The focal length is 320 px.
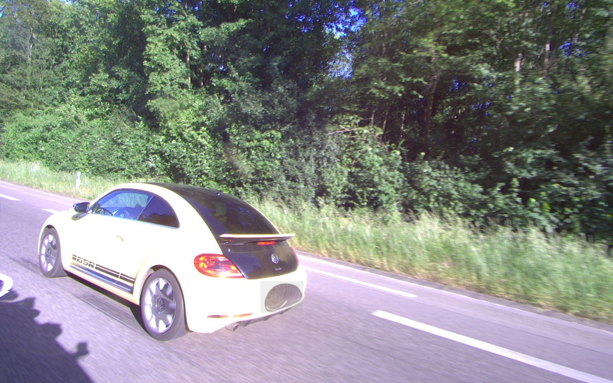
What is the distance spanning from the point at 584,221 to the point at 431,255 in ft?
14.4

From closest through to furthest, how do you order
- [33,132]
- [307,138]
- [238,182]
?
[307,138], [238,182], [33,132]

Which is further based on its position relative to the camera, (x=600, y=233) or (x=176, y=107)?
(x=176, y=107)

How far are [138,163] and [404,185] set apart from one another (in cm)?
1596

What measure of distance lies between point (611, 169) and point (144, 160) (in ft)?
68.3

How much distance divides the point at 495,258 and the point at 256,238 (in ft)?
22.1

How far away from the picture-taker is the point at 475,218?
10.1 metres

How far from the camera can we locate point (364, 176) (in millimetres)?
11834

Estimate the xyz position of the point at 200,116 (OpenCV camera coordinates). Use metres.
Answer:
(-5.66, -4.23, 16.64)

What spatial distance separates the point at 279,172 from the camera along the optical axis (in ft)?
42.7

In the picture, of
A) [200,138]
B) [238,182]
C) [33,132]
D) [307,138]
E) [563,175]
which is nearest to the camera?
[563,175]

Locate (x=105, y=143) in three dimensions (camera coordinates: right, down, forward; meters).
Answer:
(-13.54, -3.64, 21.11)

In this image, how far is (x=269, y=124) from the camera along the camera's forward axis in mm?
13348

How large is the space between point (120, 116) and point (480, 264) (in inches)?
968

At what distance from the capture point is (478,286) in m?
6.86

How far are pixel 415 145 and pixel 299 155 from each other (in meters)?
6.20

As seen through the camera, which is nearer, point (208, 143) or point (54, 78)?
point (208, 143)

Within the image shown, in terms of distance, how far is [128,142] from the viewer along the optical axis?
20542 millimetres

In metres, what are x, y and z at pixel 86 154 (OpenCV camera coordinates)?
(-15.94, -3.16, 22.72)

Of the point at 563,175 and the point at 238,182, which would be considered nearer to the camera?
the point at 563,175

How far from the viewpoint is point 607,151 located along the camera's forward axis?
8374 mm

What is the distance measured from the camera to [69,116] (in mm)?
24012

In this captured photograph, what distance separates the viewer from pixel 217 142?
15239 millimetres
